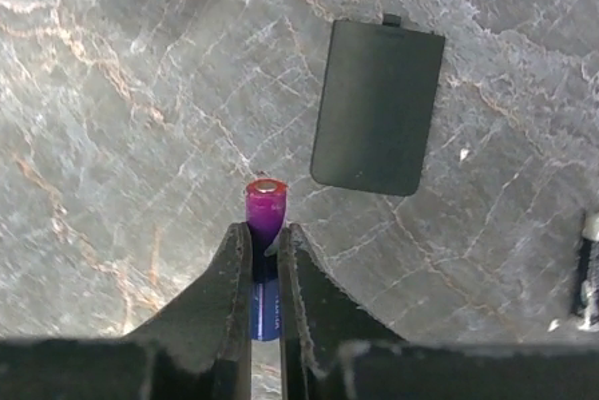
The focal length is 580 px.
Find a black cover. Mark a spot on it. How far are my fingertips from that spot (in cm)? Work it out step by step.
Where the fingertips would meet: at (267, 234), depth ≈ 15.0 cm
Black cover: at (375, 103), depth ≈ 19.5 cm
Ahead = object depth − fingertip depth = 19.5 − 15.0 = 4.5 cm
Right of the fingertips ≈ 3.6 cm
Down from the fingertips ≈ -3.9 cm
Distance = √(ahead² + right² + down²) = √(4.5² + 3.6² + (-3.9)²) = 7.0 cm
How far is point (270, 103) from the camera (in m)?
0.202
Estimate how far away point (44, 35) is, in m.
0.201
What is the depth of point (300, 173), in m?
0.205
